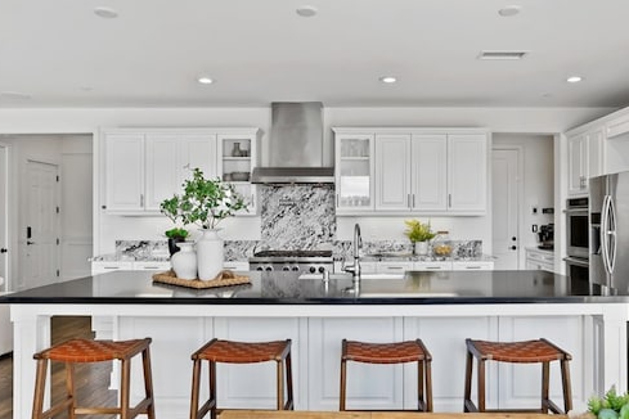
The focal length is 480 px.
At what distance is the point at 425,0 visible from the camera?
2.78 meters

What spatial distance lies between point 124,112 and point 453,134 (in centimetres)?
378

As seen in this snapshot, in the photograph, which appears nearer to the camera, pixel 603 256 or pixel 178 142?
pixel 603 256

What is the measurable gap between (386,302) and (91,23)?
2.63 metres

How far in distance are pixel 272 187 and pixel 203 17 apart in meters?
2.79

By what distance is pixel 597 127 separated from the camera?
468cm

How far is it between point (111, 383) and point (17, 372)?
123cm

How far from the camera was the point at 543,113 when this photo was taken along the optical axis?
539 cm

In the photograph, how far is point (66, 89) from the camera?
494cm

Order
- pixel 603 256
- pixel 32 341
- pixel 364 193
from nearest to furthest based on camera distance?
pixel 32 341, pixel 603 256, pixel 364 193

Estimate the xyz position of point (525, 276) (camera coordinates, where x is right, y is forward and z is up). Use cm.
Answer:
(138, 303, -44)

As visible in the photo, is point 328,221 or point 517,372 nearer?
point 517,372

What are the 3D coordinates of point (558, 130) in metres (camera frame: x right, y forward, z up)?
(2.83, 5.38, 0.92)

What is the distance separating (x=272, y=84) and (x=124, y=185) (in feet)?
7.11

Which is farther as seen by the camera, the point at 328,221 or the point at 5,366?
the point at 328,221

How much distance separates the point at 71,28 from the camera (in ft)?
11.1

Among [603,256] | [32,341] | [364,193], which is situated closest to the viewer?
[32,341]

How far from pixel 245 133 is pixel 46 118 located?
2.38m

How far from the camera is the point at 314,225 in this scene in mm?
5678

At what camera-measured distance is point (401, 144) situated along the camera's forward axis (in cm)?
522

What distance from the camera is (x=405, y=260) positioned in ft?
16.3

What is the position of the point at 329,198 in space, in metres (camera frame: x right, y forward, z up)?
(0.19, 5.69, 0.13)

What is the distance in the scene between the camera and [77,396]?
3.68 metres
